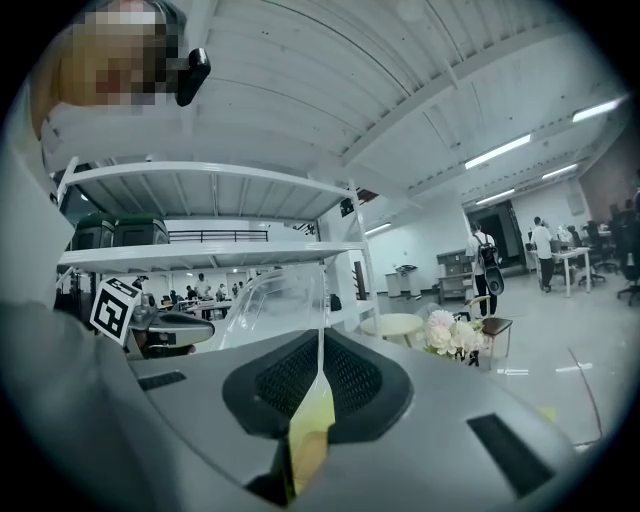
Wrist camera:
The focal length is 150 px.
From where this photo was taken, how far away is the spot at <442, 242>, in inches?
135.9 in
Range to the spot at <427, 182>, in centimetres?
266.2 cm
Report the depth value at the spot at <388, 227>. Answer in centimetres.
475.5 cm
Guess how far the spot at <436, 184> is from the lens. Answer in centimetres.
251.9 cm
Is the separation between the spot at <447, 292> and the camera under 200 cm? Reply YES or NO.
NO
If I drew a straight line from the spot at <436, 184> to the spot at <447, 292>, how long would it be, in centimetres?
271.3 cm
